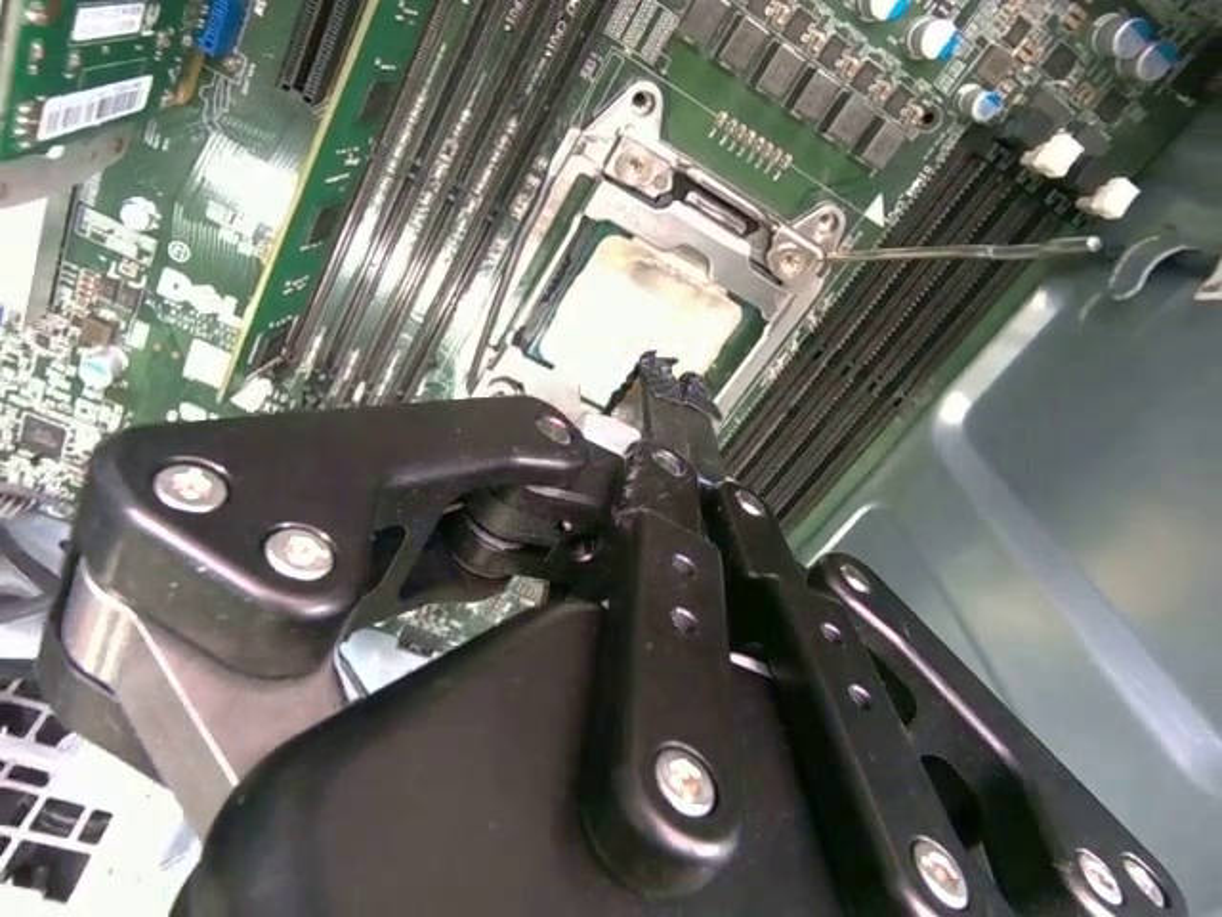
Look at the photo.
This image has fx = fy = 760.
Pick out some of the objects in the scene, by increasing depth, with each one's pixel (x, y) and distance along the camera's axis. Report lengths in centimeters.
1. green circuit board: [69, 67]; 11.5 cm
2. green computer motherboard: [306, 203]; 15.5 cm
3. green circuit board: [188, 264]; 19.0 cm

